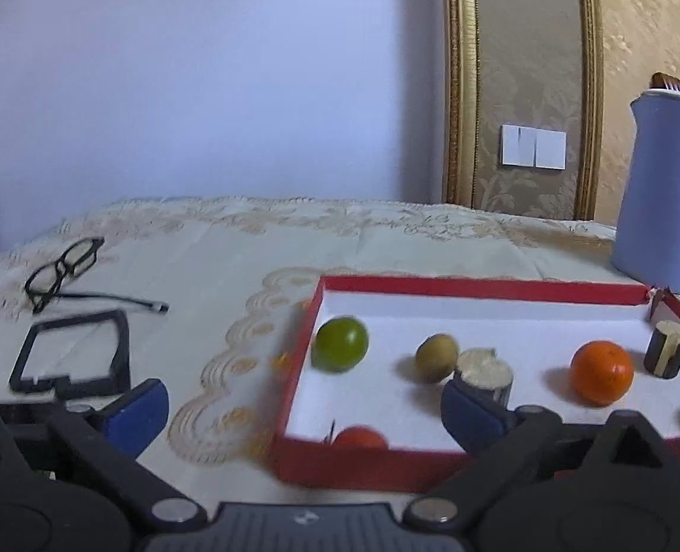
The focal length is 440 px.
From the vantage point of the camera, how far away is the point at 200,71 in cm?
89.3

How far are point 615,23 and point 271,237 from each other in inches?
41.76

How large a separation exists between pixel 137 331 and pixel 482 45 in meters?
0.883

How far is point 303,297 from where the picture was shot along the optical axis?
396 millimetres

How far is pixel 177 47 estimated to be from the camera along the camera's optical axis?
2.845ft

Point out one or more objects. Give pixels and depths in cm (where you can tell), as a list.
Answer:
- dull brown kiwi-like fruit (435, 358): 26.4 cm
- red cherry tomato (360, 436)

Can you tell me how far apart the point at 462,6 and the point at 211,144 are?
641mm

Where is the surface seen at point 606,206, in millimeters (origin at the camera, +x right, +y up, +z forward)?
(707, 182, 1007)

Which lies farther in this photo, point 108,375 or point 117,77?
point 117,77

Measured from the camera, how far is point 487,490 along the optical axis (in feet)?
0.213

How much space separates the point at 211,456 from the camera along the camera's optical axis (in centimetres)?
21.0

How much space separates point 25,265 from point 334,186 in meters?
0.703

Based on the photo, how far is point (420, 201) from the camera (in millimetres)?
1042

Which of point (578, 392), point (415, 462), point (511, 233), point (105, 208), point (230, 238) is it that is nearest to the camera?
point (415, 462)

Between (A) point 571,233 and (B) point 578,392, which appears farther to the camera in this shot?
(A) point 571,233

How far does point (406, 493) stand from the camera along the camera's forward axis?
18.8 cm

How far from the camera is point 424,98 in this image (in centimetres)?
95.5

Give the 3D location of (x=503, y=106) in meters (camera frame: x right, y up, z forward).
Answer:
(0.367, 0.372, 0.882)
